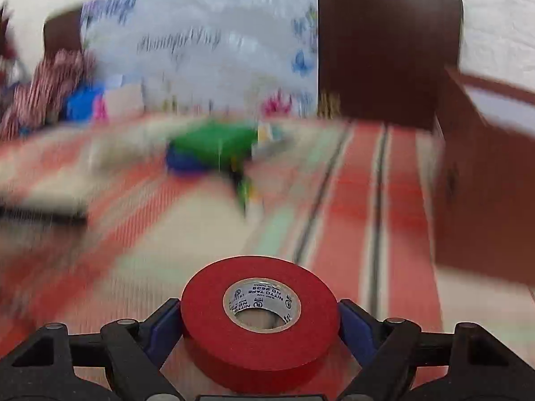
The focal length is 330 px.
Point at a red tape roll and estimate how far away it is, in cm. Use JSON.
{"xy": [213, 341], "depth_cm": 10.9}
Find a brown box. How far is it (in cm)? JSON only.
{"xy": [527, 189], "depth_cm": 14.4}
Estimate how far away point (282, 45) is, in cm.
45.9
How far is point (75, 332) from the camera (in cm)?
15.8
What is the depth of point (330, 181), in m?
0.309
